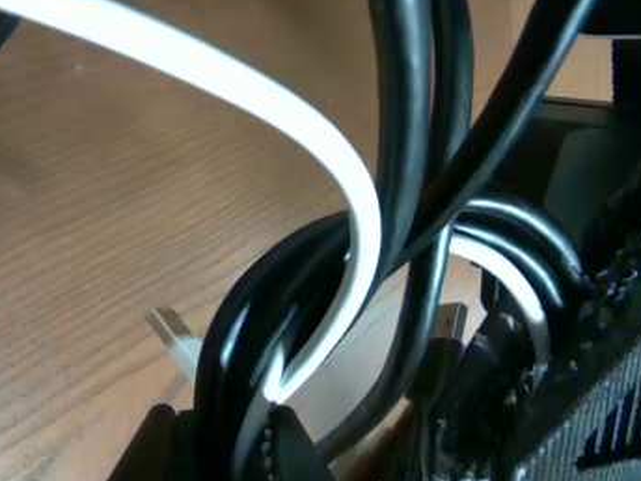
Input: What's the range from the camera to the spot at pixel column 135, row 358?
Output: Maybe 0.291 meters.
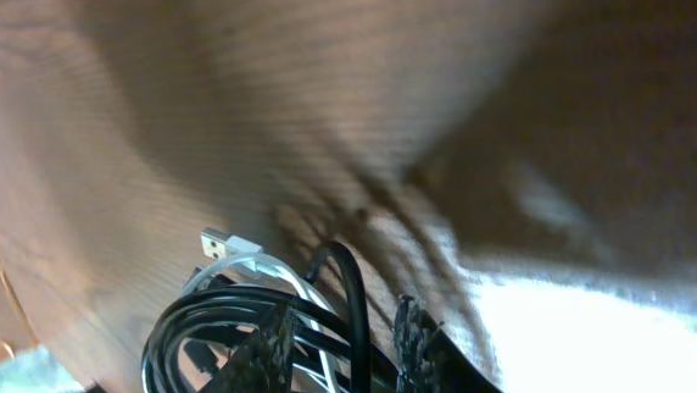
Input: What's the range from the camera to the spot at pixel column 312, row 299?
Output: Maybe 0.135 meters.
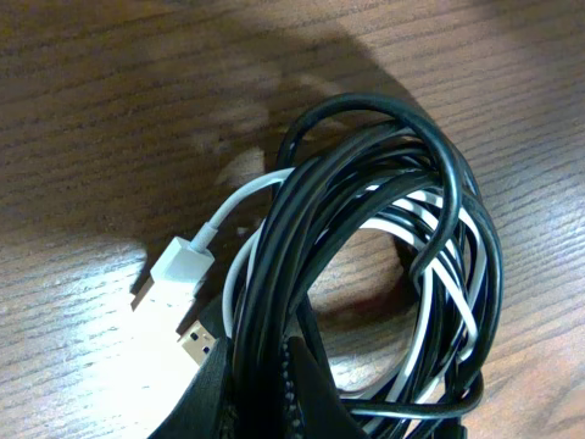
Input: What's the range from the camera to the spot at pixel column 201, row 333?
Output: Maybe 0.128 meters.
